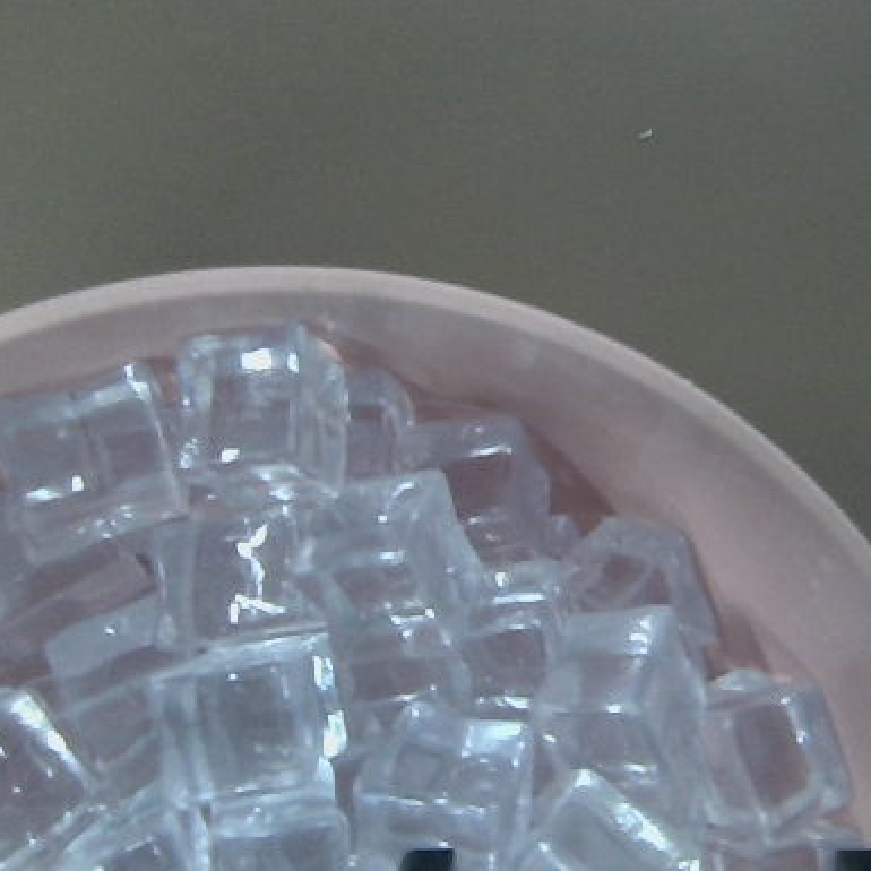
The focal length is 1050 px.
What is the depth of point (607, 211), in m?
0.25
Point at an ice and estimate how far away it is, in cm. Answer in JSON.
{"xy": [446, 781], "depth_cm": 17.1}
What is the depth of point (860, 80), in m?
0.26
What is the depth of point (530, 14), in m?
0.25
